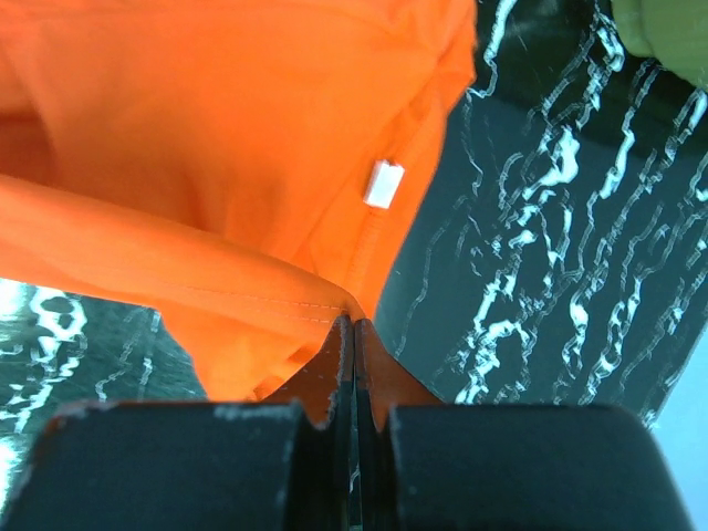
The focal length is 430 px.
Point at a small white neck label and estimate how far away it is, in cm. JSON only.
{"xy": [387, 176], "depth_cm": 26.2}
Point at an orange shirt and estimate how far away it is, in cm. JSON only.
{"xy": [193, 144], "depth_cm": 23.1}
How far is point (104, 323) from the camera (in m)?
0.256
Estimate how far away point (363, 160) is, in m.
0.259
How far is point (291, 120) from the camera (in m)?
0.237
